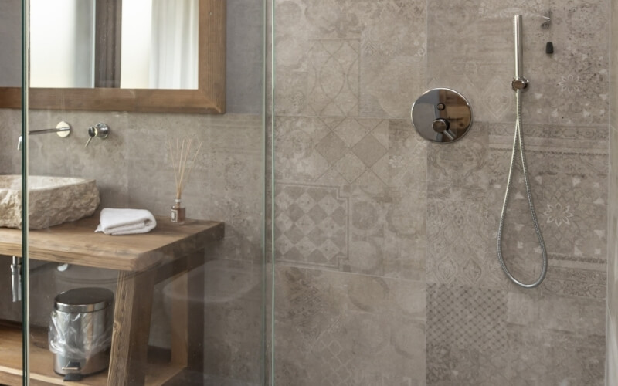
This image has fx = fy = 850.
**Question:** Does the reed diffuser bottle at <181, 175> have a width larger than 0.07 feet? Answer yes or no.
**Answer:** yes

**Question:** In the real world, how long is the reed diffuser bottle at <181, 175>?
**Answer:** 0.9 feet

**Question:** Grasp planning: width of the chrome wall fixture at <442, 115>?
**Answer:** 0.6 feet

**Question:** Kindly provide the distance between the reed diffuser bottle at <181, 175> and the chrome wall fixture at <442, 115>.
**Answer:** 3.2 feet

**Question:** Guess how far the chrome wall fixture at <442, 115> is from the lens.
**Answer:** 10.0 feet

